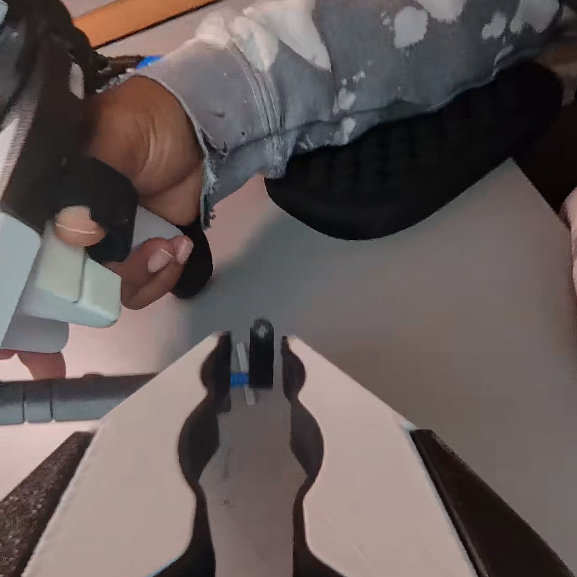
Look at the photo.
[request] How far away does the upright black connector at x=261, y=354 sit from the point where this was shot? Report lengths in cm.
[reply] 14.4 centimeters
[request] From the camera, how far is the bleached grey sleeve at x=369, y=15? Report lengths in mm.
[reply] 280 millimeters
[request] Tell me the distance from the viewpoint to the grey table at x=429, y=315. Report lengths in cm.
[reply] 23.9 centimeters
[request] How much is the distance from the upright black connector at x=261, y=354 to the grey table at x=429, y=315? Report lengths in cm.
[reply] 12.3 centimeters
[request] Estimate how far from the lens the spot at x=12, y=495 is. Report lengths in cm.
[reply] 7.3 centimeters
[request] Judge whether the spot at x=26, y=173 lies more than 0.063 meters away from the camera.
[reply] yep
